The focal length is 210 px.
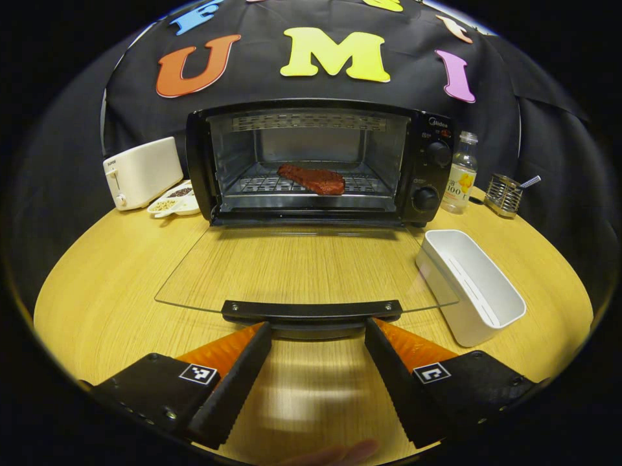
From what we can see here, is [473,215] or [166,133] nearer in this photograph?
[473,215]

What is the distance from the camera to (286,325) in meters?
0.140

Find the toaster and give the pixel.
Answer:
[142, 171]

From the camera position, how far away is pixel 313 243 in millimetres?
269

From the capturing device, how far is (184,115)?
44.1cm

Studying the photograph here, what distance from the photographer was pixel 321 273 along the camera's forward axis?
223 millimetres

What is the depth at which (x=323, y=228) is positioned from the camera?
0.976 ft

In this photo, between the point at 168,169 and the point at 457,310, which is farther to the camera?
the point at 168,169

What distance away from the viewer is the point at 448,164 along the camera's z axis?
0.206m

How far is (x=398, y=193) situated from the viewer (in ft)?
0.813

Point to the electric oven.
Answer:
(310, 162)

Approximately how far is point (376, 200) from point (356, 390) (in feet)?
0.808

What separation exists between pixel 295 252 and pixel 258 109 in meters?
0.197

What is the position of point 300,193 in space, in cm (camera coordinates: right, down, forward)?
(-1.4, -5.8, 26.4)

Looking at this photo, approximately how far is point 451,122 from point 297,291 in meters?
0.290

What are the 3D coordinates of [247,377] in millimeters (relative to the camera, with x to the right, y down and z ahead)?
(-35, 87, 81)

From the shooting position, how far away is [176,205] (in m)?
0.340

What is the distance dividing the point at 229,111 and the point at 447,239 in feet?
1.016
